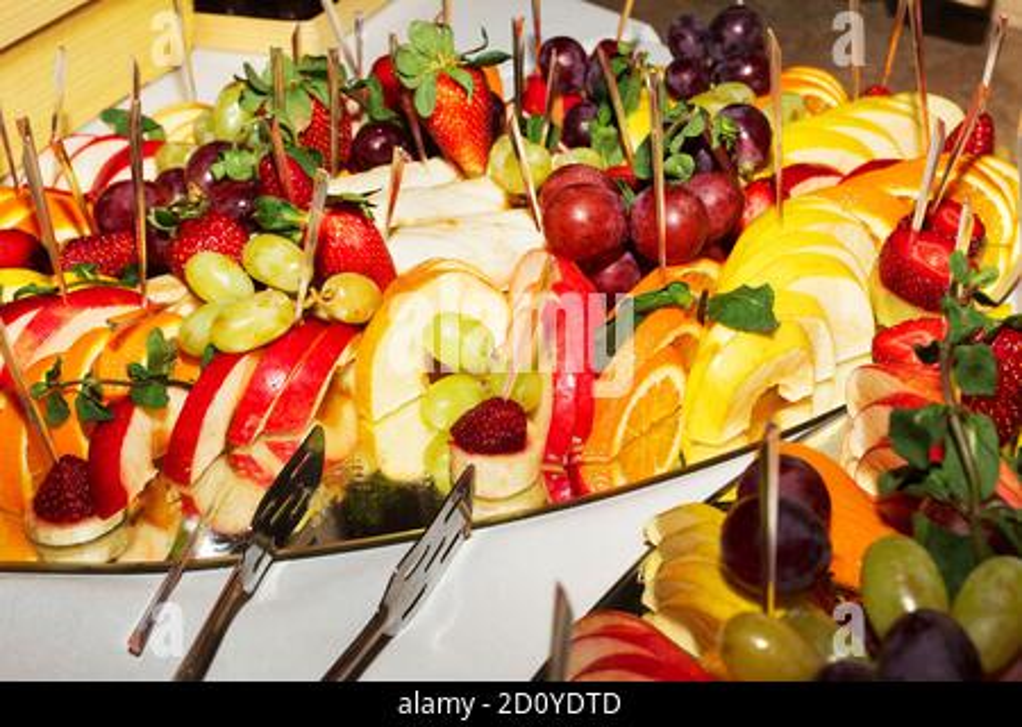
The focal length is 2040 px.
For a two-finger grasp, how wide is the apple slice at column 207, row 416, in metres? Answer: 0.022 metres
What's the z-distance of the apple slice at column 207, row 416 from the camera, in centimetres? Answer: 92.8 centimetres
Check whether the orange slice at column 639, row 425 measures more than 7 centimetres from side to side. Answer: no
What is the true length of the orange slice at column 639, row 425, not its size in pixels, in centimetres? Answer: 7.2 centimetres
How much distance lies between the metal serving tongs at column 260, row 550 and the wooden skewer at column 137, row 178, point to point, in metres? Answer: 0.209 metres
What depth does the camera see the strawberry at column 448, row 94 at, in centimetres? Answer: 105.2 centimetres
